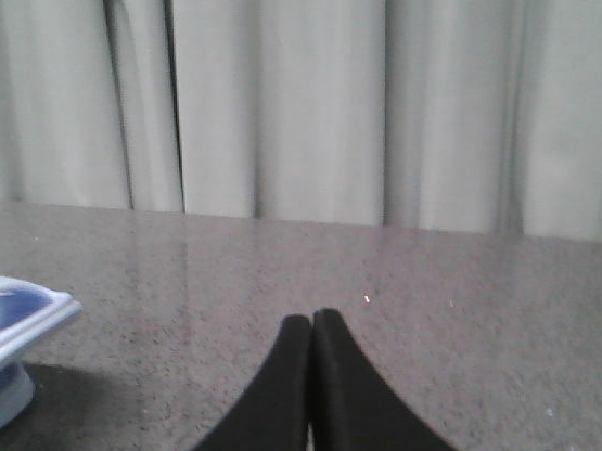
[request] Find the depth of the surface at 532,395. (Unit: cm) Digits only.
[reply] 35.2
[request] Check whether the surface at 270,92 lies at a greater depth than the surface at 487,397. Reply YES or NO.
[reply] YES
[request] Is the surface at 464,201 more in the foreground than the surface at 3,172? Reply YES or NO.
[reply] YES
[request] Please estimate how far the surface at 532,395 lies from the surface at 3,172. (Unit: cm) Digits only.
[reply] 71.7
